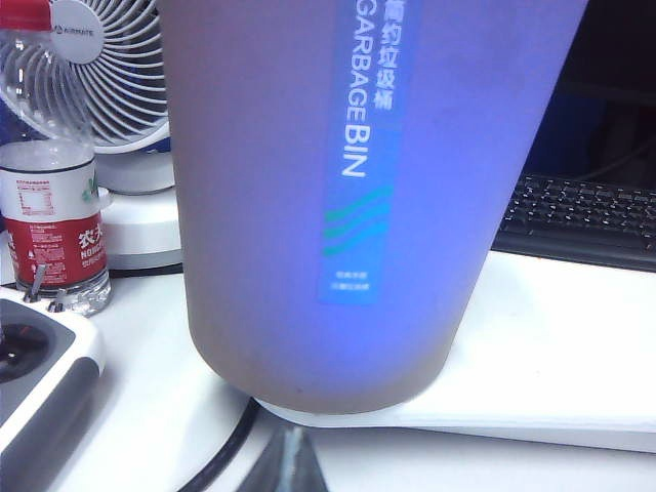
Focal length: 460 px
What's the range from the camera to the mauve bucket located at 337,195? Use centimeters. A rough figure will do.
17 centimeters.
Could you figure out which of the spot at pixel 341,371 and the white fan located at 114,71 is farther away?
The white fan located at 114,71.
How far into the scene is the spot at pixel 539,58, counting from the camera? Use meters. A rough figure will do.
0.16 meters.
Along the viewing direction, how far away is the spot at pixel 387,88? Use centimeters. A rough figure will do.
15 centimeters.
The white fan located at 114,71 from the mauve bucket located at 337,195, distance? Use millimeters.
290 millimeters.
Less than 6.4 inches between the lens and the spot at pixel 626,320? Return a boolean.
False
